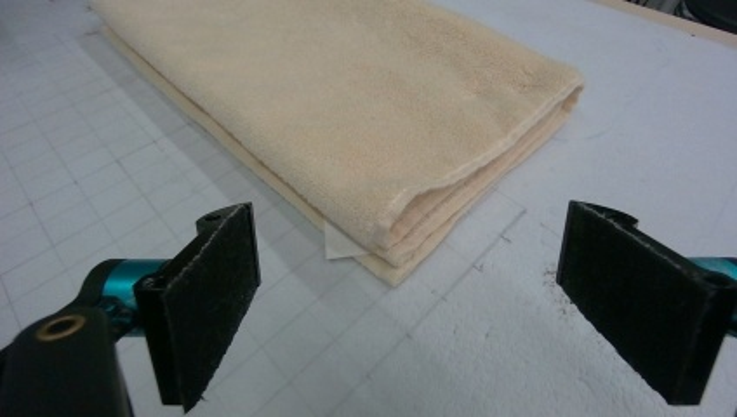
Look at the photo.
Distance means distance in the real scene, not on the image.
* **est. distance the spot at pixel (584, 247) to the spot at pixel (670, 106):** 24.0 centimetres.
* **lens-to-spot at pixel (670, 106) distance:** 25.7 centimetres.
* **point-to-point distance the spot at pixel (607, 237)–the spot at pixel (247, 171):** 18.5 centimetres.
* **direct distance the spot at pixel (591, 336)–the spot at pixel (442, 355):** 6.4 centimetres.
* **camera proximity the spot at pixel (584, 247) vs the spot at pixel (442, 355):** The spot at pixel (584, 247).
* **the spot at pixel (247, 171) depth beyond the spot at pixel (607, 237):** 13.5 centimetres.
